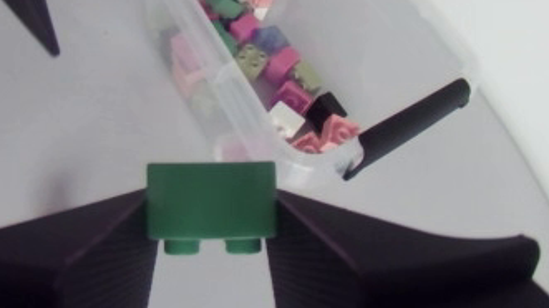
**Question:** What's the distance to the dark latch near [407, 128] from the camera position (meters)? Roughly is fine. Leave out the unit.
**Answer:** 0.20

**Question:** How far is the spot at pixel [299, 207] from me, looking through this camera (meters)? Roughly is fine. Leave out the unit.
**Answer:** 0.09

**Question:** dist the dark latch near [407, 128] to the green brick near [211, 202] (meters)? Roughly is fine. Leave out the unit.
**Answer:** 0.13

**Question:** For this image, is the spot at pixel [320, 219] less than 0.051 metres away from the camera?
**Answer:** Nope

